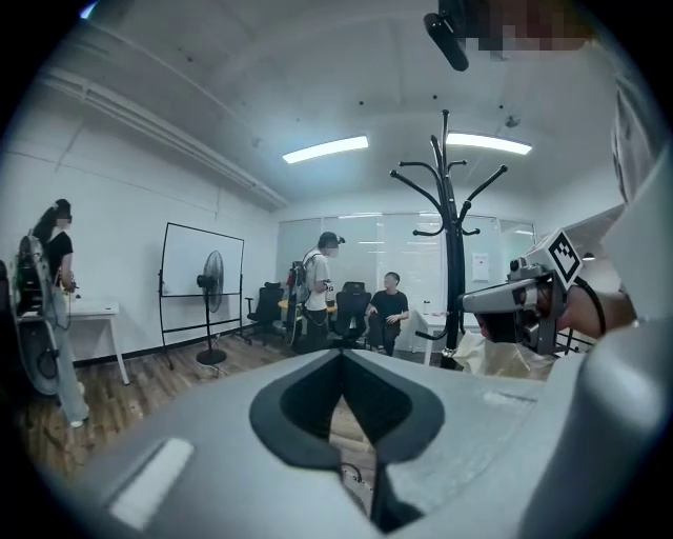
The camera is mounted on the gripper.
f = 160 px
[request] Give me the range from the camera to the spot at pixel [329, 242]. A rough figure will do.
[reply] The depth is 1.6 m.
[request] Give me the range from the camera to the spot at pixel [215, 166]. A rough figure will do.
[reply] The depth is 1.7 m.
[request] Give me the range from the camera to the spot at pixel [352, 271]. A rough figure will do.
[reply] The depth is 2.8 m.
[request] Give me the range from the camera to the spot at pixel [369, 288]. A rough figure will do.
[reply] The depth is 2.7 m.
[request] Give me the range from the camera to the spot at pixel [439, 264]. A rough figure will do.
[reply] The depth is 2.3 m.
